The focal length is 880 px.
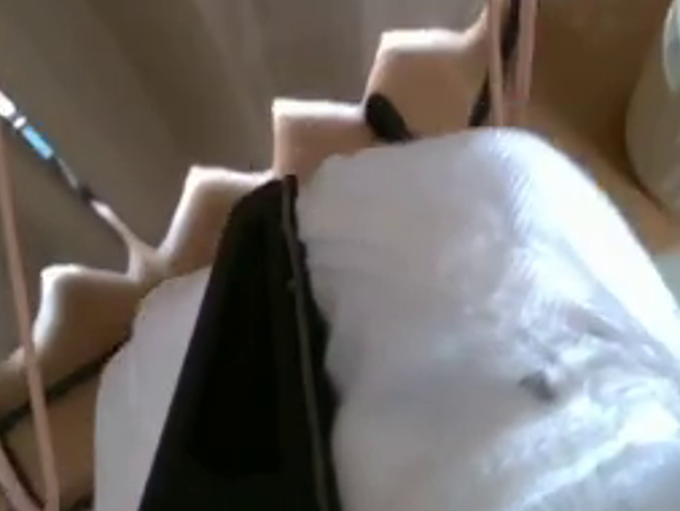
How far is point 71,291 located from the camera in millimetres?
1304

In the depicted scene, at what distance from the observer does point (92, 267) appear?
126.7 cm

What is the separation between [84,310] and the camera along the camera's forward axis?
4.253 feet

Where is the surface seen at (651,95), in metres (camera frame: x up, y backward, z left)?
(0.205, -1.169, -0.394)

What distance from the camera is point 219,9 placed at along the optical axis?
0.87 m

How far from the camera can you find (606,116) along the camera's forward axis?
4.482ft

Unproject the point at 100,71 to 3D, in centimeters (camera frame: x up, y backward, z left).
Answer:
(18.7, -86.9, 24.3)

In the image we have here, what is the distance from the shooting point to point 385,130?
133.1 centimetres

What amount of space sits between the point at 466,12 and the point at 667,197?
0.39m

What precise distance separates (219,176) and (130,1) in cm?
54.4

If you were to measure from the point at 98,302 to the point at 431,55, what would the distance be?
0.64 metres

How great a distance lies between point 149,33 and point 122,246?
0.43m

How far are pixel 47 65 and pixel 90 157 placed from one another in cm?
19.2

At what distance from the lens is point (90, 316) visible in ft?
4.25

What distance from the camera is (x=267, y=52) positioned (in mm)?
1160

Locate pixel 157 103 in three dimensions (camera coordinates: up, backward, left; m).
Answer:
(0.183, -1.039, 0.221)

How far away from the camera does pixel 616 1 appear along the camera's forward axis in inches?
55.67
